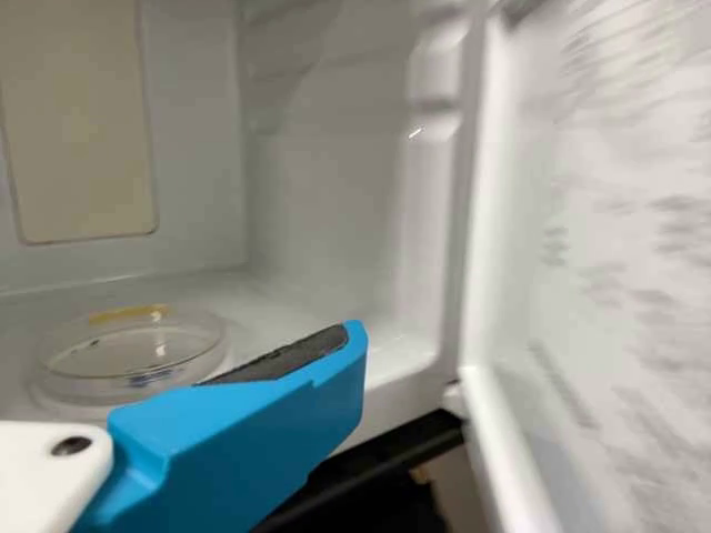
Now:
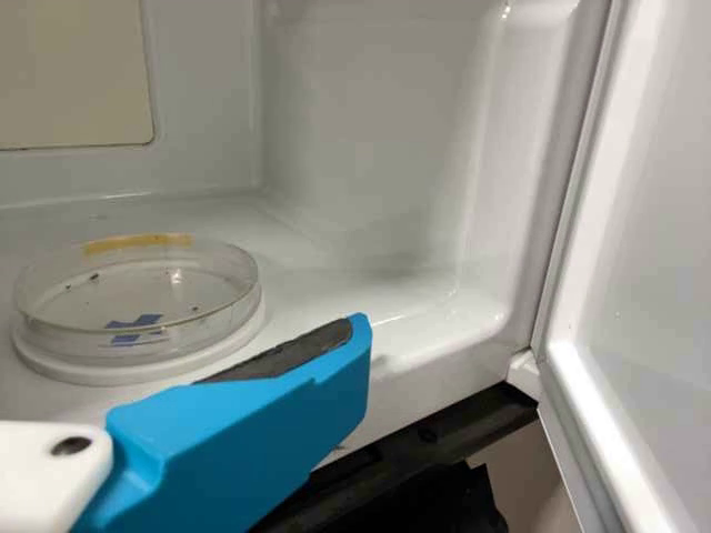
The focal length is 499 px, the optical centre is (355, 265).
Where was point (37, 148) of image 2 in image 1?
[59, 240]
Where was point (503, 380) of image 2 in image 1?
[439, 407]
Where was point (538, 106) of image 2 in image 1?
[439, 196]
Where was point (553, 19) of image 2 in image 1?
[445, 137]
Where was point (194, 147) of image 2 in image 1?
[189, 233]
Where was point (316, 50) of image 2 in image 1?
[286, 155]
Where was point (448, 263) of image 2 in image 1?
[392, 315]
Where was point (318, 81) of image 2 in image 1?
[289, 178]
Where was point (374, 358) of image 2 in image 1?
hidden
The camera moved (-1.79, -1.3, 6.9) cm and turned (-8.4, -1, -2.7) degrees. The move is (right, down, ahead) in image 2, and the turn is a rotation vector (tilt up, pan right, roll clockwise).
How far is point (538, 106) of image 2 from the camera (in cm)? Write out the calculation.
Same point in image 1: (439, 196)
Lens distortion: small
Corrected for the turn = (439, 196) rotated by (8.4, 1, 2.7) degrees = (456, 123)
Shift in x = 456 - 538 = -82 px
Pixels from centre = 456 - 355 = 101 px
Depth = (focal length * move right - pixels from centre * move ahead) / shift = (499 * (-1.79) - 101 * 6.9) / (-82) = (-893.21 - 696.9) / (-82) = -1590.11 / (-82) = 19.4 cm
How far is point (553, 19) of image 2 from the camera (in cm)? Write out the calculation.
Same point in image 1: (445, 137)
Lens distortion: small
Corrected for the turn = (445, 137) rotated by (8.4, 1, 2.7) degrees = (467, 60)
Shift in x = 467 - 553 = -86 px
Pixels from centre = 467 - 355 = 112 px
Depth = (focal length * move right - pixels from centre * move ahead) / shift = (499 * (-1.79) - 112 * 6.9) / (-86) = (-893.21 - 772.8) / (-86) = -1666.01 / (-86) = 19.4 cm
